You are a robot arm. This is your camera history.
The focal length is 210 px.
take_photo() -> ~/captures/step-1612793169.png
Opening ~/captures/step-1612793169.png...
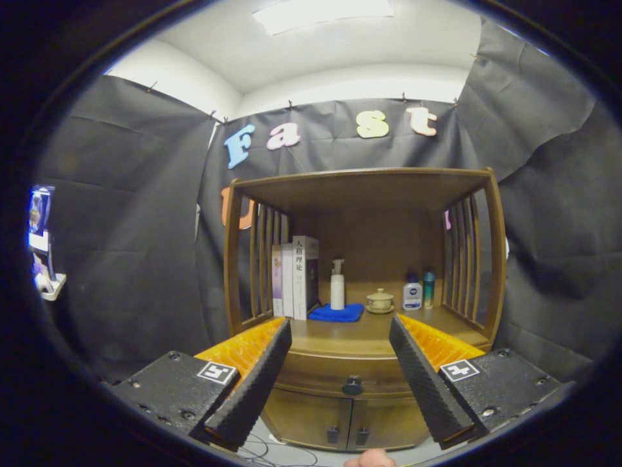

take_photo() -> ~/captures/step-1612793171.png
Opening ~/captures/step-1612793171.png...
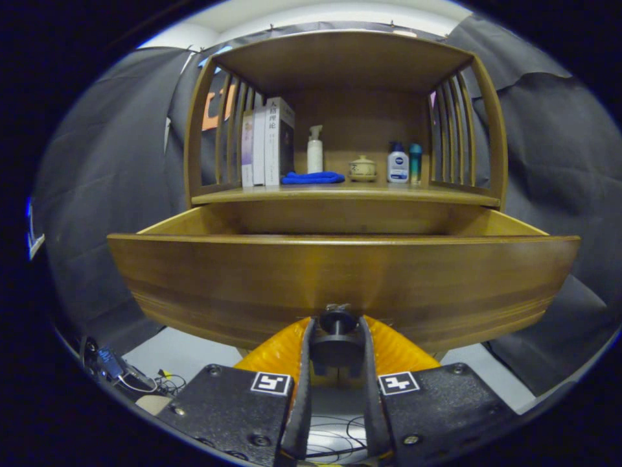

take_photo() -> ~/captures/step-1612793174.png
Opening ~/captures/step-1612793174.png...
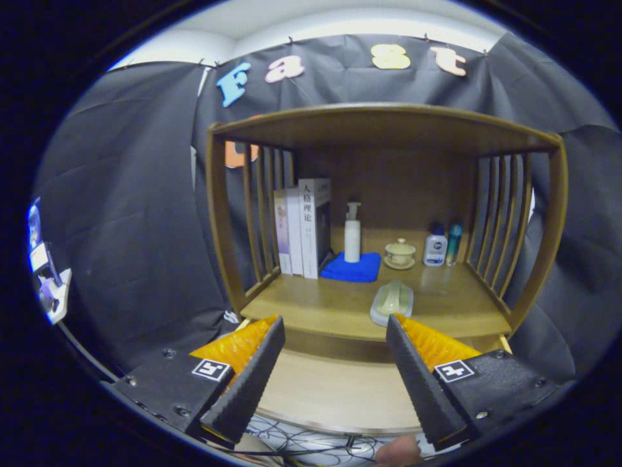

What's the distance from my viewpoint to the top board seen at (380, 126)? 29.1cm
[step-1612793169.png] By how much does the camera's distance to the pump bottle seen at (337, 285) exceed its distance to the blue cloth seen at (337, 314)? 9.6cm
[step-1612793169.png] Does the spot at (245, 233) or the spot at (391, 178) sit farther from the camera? The spot at (245, 233)
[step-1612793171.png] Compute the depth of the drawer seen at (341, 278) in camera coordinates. 13.9cm
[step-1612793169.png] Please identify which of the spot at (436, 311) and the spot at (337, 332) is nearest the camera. The spot at (337, 332)
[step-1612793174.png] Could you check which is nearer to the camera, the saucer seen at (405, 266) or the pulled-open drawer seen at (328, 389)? The pulled-open drawer
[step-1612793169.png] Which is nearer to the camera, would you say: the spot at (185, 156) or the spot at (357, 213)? The spot at (357, 213)
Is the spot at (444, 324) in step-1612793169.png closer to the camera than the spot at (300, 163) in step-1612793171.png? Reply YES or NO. YES
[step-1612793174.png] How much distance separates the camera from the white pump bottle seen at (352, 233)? 55.7cm
